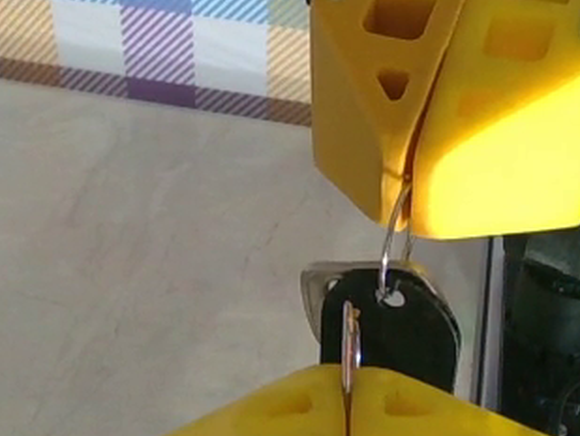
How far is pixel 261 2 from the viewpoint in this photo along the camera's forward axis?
78.5 cm

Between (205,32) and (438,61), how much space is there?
753 millimetres

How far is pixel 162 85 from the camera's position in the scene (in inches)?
34.72

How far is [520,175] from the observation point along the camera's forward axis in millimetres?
104

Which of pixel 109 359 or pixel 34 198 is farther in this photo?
pixel 34 198

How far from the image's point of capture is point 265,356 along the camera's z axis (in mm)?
516

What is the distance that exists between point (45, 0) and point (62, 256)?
0.401 m

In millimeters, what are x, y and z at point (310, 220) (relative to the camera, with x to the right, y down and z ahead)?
(19, 1, 640)

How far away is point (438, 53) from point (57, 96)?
766 millimetres

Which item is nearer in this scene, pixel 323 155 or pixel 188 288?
pixel 323 155

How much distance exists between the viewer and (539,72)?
0.331 ft

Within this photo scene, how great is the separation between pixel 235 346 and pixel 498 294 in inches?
7.92

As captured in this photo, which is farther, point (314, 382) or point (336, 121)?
point (336, 121)

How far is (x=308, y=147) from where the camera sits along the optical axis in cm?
73.5

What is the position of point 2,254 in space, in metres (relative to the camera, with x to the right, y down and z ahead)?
(-0.224, 0.027, 0.600)

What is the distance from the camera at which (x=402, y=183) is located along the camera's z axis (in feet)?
0.336

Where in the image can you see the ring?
(404, 215)

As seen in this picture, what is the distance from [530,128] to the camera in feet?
0.330
